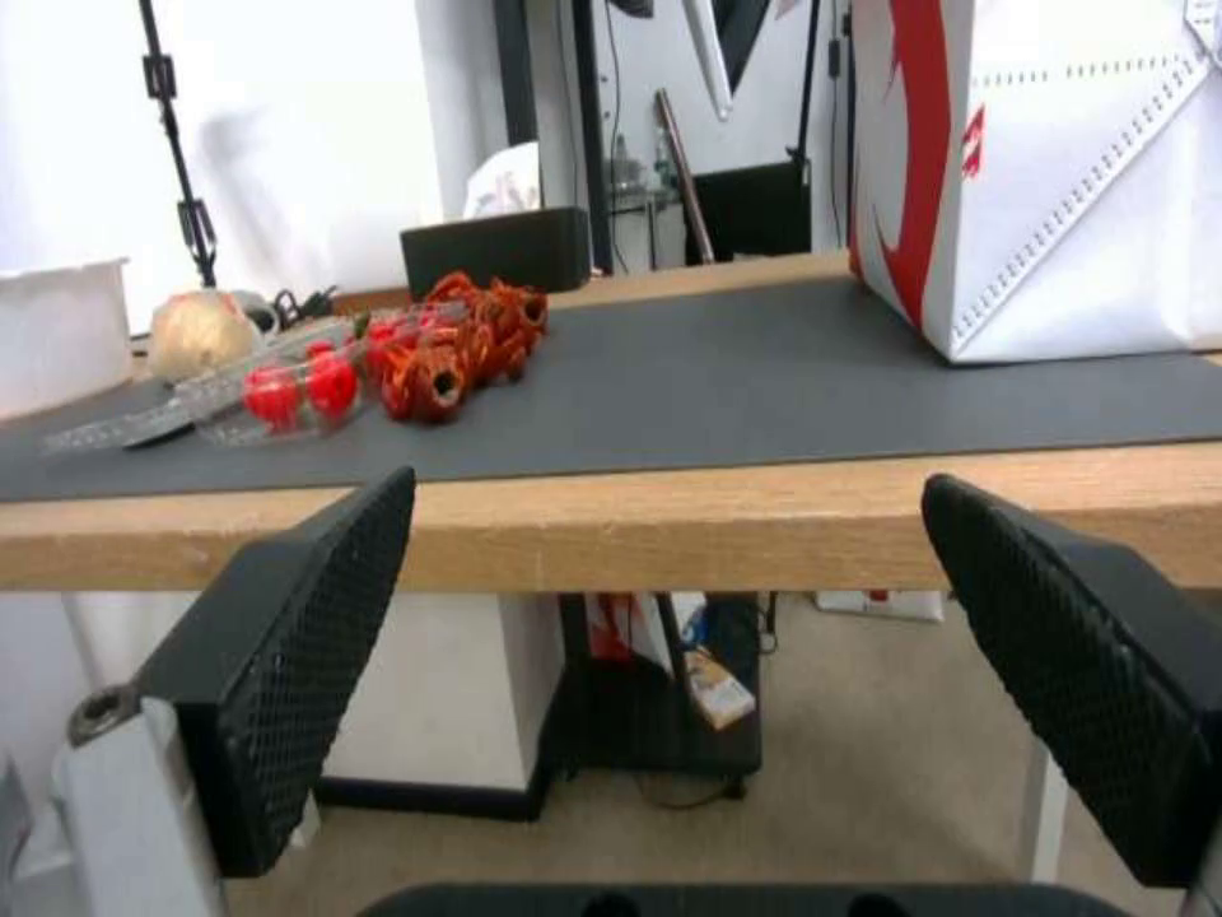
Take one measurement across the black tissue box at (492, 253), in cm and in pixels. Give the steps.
Physical size ≈ 24.3 cm
Edges: (405, 260), (589, 247)
Apparent size = √((589 - 405)² + (260 - 247)²) = 184 px
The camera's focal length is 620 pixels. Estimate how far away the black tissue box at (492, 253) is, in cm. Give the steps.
Distance = focal length · physical size / apparent size = 620 · 24.3 / 184 = 81.9 cm
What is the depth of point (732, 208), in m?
2.788
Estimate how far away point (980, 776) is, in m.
1.144
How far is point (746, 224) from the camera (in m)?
2.771
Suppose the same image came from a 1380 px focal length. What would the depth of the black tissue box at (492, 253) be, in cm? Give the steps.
Distance = focal length · physical size / apparent size = 1380 · 24.3 / 184 = 182.2 cm
